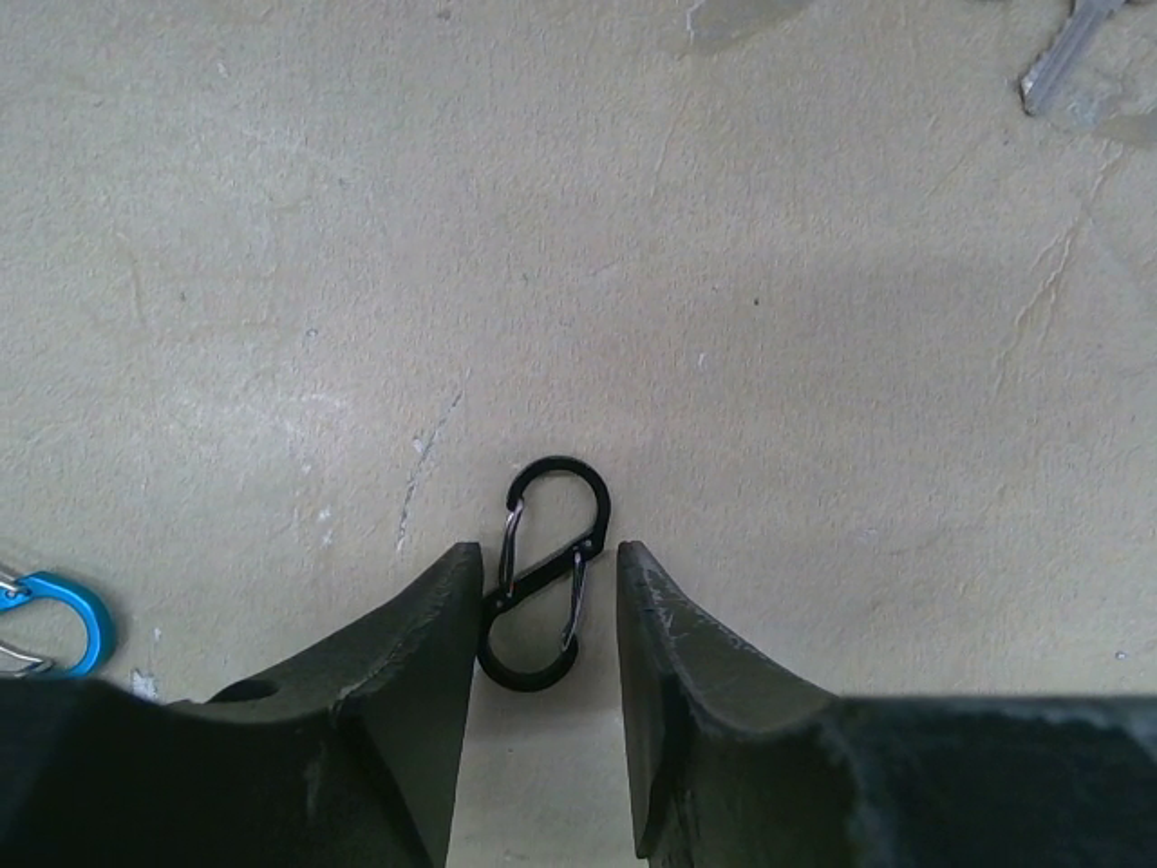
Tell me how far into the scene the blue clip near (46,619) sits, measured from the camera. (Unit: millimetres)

I'd estimate 145 millimetres.

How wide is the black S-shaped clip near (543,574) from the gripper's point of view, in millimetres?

It's about 19 millimetres across.

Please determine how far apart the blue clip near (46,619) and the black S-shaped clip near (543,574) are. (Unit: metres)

Roughly 0.104 metres.

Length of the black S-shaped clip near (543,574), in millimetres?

52 millimetres end to end.

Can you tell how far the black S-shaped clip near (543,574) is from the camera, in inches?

That's 6.0 inches.

